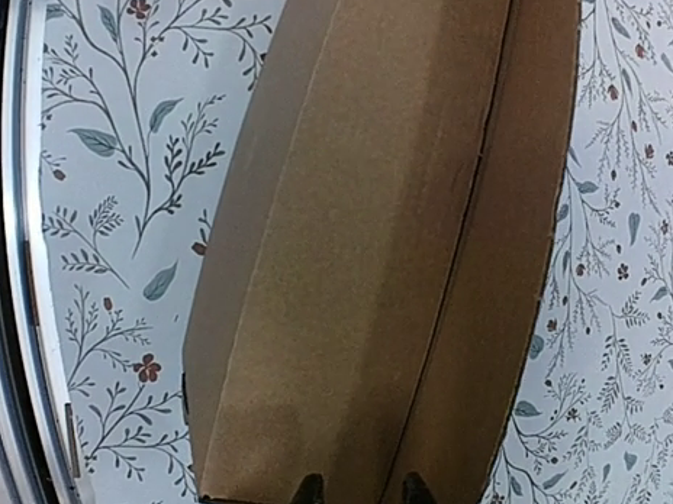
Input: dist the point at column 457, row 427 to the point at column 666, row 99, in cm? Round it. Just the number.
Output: 49
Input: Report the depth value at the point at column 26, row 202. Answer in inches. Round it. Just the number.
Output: 11
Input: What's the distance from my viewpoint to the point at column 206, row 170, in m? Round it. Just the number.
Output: 0.30
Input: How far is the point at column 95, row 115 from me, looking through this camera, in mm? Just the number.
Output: 281
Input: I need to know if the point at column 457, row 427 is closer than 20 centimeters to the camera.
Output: Yep
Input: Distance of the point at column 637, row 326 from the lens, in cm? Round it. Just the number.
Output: 43
